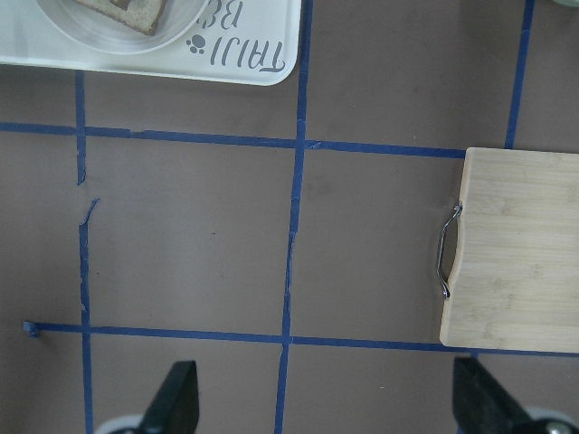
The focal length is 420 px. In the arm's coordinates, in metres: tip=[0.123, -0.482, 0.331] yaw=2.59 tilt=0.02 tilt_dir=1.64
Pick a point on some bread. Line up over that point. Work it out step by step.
Bread: pixel (143, 20)
Going straight down, the gripper lands at: (298, 230)
Offset right in the picture ≈ -0.153 m
Offset up in the picture ≈ 0.225 m
Picture right, in the arm's axes = (cos(yaw), sin(yaw)) = (cos(2.59), sin(2.59)) = (-0.852, 0.524)
Picture up, in the arm's axes = (-sin(yaw), cos(yaw)) = (-0.524, -0.852)
Move = offset right × picture right + offset up × picture up = -0.153 × (-0.852, 0.524) + 0.225 × (-0.524, -0.852) = (0.012, -0.272) m
New position = tip + move = (0.123, -0.482) + (0.012, -0.272) = (0.135, -0.754) m
Distance to move = √(0.012² + (-0.272)²) = 0.272 m
Lined up before moving (within 0.02 m)? 0.272 ≥ 0.02, so no
